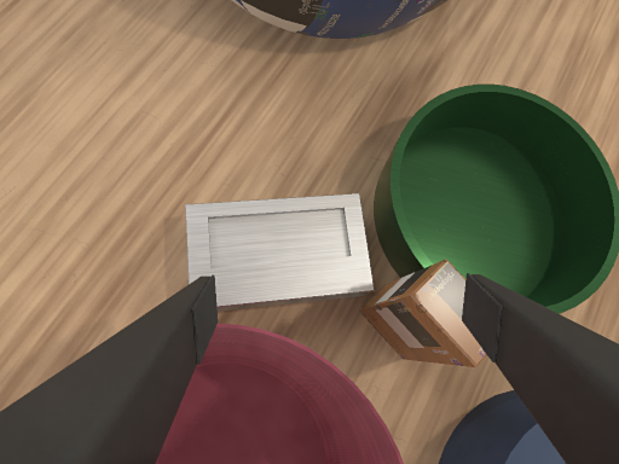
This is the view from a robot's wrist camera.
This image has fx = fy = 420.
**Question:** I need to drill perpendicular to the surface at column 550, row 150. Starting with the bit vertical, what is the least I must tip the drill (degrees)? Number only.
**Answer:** 85

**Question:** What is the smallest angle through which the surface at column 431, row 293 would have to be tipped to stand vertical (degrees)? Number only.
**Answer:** 90

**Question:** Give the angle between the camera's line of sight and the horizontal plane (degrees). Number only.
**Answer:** 73

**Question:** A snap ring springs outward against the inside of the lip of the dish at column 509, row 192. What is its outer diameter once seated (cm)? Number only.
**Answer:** 11

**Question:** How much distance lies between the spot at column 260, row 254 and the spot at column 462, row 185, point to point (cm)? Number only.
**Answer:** 13

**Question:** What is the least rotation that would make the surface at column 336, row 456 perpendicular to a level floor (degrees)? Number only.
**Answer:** 17

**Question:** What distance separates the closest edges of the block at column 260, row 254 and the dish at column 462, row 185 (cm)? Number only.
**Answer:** 1

